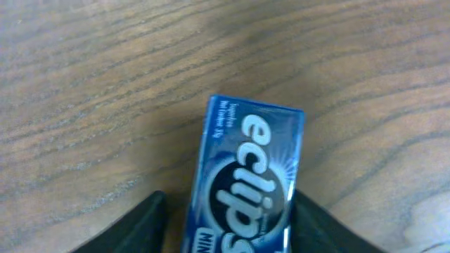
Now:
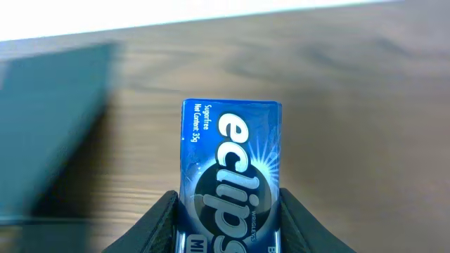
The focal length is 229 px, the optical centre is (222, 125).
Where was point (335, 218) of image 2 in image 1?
out of view
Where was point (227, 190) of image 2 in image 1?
moved
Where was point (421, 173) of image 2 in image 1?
[96, 27]
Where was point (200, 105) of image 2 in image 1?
moved
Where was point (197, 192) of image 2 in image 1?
moved
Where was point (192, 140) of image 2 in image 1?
moved
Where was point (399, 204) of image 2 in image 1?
[53, 89]
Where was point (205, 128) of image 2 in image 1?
moved
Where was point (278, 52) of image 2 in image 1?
out of view
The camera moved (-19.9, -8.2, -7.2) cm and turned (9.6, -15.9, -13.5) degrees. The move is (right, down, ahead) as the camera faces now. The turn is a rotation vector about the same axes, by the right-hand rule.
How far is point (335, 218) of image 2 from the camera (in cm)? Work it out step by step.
In image 1: out of view, so can't triangulate
Estimated depth ~ 20.4 cm
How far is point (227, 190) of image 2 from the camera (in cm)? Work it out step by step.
In image 1: it moved, so can't triangulate
Estimated depth ~ 7.6 cm
